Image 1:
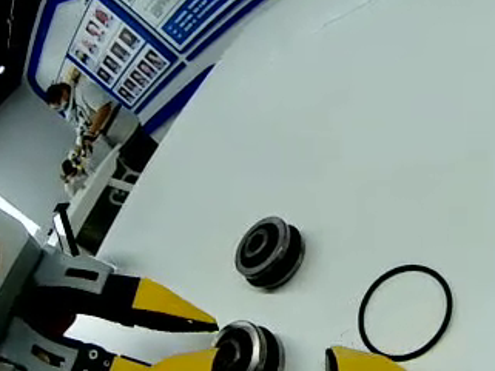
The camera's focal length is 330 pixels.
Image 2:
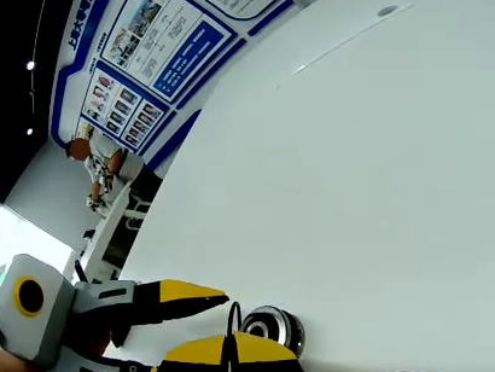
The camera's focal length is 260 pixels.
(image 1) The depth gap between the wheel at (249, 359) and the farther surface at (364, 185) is 0.047 m.
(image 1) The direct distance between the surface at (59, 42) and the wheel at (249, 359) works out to 3.933 m.
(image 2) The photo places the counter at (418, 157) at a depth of 0.144 m.
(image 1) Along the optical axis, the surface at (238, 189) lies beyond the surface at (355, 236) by 0.140 m.
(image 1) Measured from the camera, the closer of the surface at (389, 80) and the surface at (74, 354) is the surface at (74, 354).
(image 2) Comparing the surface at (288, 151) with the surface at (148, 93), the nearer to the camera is the surface at (288, 151).
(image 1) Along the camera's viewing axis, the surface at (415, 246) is 0.136 m out.
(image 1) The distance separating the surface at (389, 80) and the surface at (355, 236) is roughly 0.143 m.
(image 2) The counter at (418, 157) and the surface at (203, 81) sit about 2.552 m from each other.
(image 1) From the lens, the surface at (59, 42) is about 2.975 m away.
